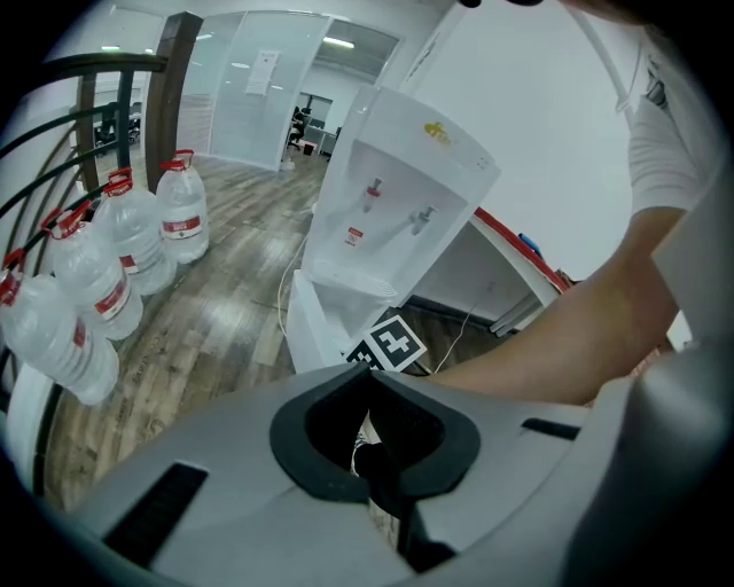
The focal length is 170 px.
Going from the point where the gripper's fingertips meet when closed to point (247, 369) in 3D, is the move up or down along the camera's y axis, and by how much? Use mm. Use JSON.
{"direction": "down", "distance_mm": 239}

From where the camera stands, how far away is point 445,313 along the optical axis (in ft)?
3.851

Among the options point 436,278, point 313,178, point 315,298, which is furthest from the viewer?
point 313,178

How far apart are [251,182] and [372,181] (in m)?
2.083

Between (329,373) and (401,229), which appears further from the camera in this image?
(401,229)

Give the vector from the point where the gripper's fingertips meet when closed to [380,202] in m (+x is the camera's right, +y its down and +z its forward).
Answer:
(0.019, -0.228, 0.204)

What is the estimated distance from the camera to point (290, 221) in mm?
1302

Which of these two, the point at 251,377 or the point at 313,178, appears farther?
the point at 313,178

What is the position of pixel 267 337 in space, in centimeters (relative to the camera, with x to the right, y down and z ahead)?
(-41.5, 19.3, 66.1)

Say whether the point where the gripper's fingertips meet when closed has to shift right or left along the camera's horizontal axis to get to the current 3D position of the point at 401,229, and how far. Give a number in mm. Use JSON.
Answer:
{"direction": "right", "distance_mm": 69}

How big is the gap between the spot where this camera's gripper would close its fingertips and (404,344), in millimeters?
116

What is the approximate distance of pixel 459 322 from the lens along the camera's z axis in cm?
121.8

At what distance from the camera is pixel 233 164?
173.8 cm

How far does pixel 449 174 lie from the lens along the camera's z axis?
257 millimetres

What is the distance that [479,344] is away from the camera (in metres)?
1.150

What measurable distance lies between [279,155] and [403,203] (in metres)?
2.756

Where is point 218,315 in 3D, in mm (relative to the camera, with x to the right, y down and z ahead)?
(-639, 103, 613)

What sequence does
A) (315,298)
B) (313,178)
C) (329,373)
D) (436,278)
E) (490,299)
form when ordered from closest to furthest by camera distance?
1. (329,373)
2. (315,298)
3. (436,278)
4. (490,299)
5. (313,178)

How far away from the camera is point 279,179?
1.870 meters

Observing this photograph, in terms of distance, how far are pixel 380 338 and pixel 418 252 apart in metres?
0.257

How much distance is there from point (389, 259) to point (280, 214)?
1.320 metres

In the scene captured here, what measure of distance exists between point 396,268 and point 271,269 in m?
0.771

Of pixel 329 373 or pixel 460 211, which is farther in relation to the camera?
pixel 460 211

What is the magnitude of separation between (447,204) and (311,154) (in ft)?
17.146

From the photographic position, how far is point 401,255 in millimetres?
407

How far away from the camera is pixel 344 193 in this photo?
30.2 centimetres

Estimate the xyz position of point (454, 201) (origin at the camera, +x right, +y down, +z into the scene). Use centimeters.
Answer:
(17.1, -17.6, 29.2)
